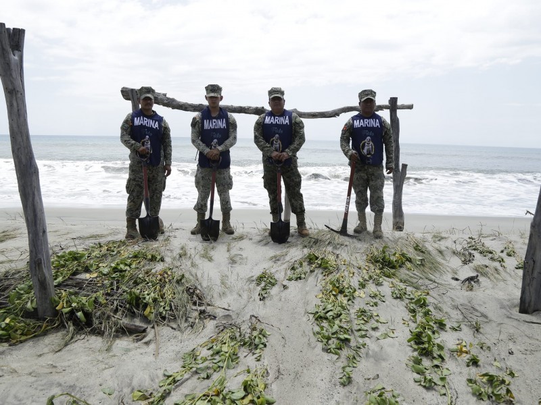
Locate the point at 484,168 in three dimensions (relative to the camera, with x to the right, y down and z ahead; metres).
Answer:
(14.70, -2.35, 27.33)

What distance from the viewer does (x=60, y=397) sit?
2506 mm

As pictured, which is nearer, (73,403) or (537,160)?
(73,403)

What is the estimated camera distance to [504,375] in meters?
2.80

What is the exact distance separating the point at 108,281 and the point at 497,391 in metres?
3.28

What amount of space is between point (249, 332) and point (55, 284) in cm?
185

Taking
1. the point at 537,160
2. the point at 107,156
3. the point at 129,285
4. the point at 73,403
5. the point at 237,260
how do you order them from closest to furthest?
the point at 73,403
the point at 129,285
the point at 237,260
the point at 107,156
the point at 537,160

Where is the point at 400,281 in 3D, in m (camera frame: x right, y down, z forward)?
(1.33, 0.81, 4.07)

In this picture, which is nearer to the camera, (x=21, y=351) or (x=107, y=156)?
(x=21, y=351)

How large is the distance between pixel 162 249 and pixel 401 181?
167 inches

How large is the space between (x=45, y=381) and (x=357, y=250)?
11.4ft

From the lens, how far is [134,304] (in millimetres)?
3561

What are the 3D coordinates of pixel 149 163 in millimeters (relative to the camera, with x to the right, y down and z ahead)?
(-1540, -505, 5074)

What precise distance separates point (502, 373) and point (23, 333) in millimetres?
3666

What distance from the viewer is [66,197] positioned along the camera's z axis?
11023mm

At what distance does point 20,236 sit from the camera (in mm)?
5547

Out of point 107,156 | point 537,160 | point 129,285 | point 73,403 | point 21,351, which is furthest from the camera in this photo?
point 537,160

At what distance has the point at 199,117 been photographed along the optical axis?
527 centimetres

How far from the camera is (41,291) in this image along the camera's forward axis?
3.29 meters

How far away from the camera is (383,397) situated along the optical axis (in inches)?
101

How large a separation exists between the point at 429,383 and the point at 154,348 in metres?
2.04

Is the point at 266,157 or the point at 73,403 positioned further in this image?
the point at 266,157

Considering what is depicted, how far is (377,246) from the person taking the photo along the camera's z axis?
5012 millimetres
